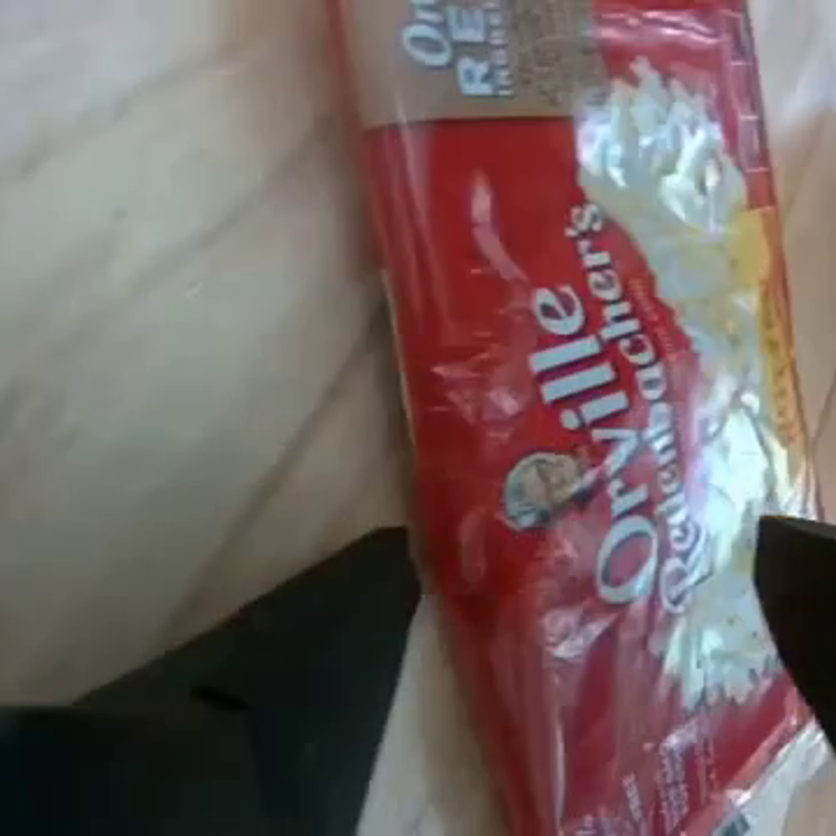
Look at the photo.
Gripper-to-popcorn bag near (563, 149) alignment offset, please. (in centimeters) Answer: 0.1 cm to the left, 5.6 cm up
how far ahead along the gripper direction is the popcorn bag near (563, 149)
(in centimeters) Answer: 3.1 cm
